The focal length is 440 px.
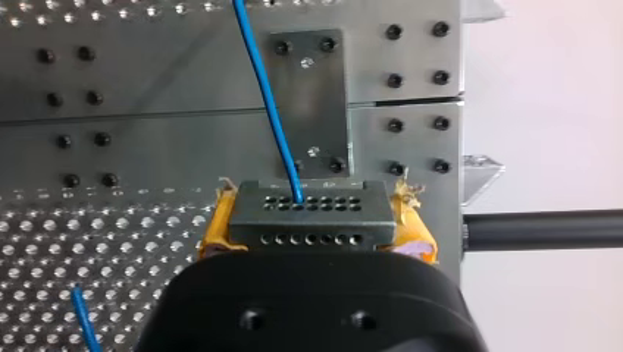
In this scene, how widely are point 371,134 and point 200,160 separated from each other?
12.5 cm

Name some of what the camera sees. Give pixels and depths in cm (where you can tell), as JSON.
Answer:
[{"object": "cable", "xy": [268, 103]}, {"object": "connector", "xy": [307, 214], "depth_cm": 11.2}, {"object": "table", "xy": [110, 245], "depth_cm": 34.6}]

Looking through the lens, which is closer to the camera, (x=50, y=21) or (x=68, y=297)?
(x=50, y=21)

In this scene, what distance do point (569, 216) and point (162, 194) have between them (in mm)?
313

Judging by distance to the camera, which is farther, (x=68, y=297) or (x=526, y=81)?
(x=68, y=297)

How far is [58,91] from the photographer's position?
1.050ft

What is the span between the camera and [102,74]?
12.37 inches

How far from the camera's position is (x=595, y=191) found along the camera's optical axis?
34.0 cm

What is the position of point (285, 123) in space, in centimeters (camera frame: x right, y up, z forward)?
(-1.7, 4.0, 30.7)

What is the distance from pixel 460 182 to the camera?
309 mm

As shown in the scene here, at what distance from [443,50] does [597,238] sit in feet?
0.621

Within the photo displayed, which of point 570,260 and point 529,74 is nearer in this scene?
point 529,74

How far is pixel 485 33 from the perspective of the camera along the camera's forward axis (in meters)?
0.304

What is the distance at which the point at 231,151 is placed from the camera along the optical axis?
31.9cm

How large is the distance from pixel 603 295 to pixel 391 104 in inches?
9.63

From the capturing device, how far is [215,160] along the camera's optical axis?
0.322 meters

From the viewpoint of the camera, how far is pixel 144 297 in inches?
13.93

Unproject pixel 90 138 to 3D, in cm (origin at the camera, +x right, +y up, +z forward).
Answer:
(-16.2, 3.2, 32.6)
